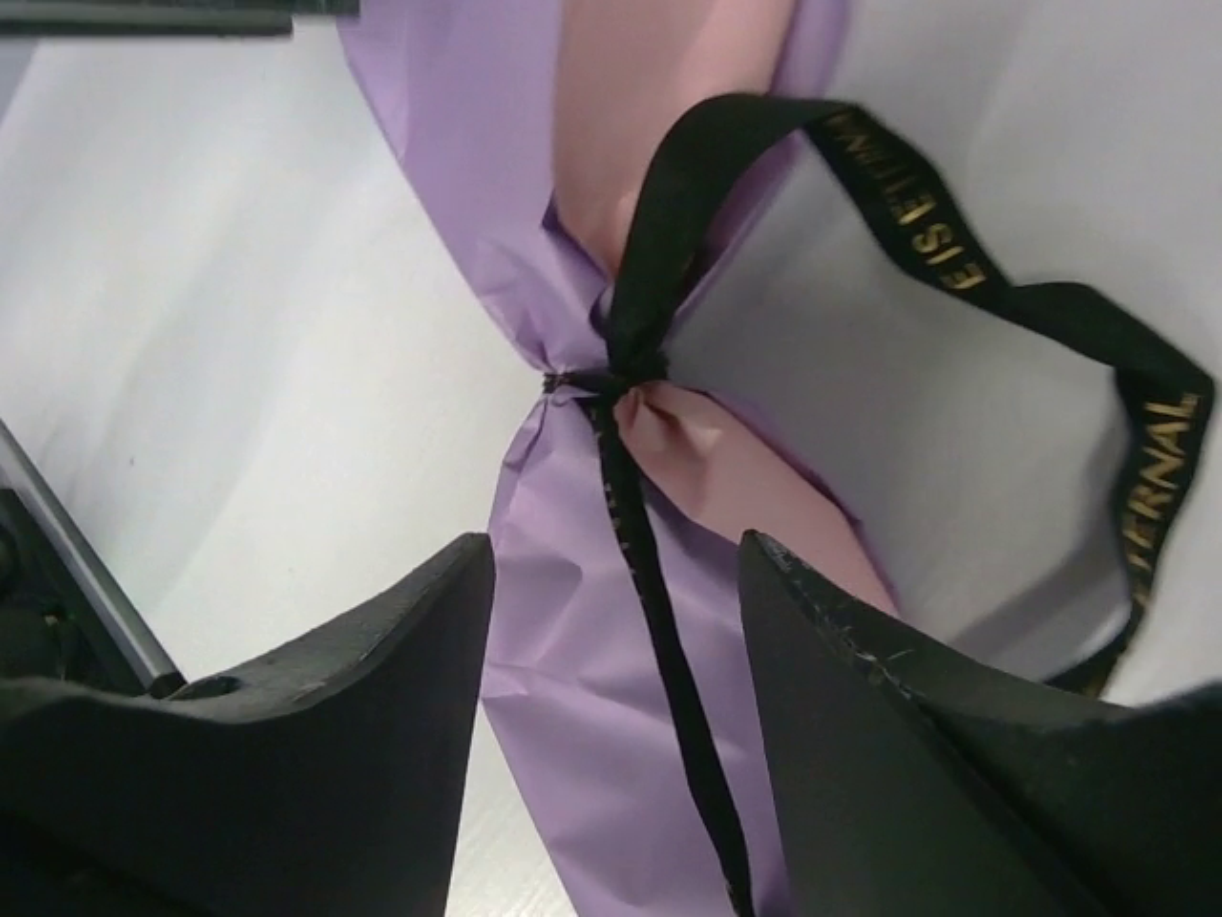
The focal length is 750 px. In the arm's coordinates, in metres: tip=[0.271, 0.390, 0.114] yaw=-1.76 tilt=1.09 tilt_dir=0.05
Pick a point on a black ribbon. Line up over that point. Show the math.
Black ribbon: at (669, 201)
Where the gripper would land: (709, 555)
Gap right in the picture ≈ 0.003 m
Gap up in the picture ≈ 0.086 m
Picture right, in the arm's axes = (cos(yaw), sin(yaw)) = (cos(-1.76), sin(-1.76)) = (-0.188, -0.982)
Picture up, in the arm's axes = (-sin(yaw), cos(yaw)) = (0.982, -0.188)
Move = gap right * picture right + gap up * picture up = 0.003 * (-0.188, -0.982) + 0.086 * (0.982, -0.188) = (0.084, -0.019) m
Goal = tip + move = (0.271, 0.390) + (0.084, -0.019) = (0.355, 0.371) m
Length of the move = sqrt(0.084^2 + (-0.019)^2) = 0.086 m
Lined up already (within 0.02 m)? 0.086 >= 0.02, so no
